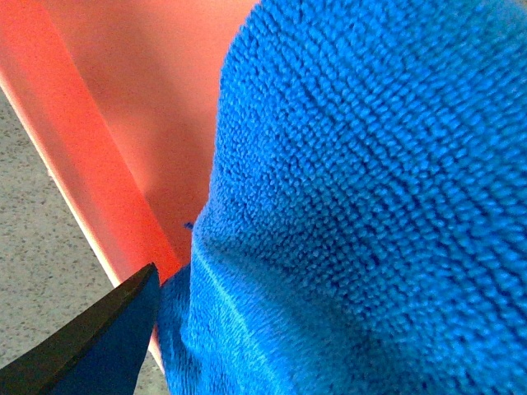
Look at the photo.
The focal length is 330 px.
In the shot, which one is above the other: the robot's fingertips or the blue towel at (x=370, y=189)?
the blue towel at (x=370, y=189)

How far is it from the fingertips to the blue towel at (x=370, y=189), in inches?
1.7 in

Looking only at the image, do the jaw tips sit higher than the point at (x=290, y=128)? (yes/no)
no

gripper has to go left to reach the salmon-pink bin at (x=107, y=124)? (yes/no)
yes

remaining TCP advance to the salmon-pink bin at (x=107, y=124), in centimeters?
16.6 cm

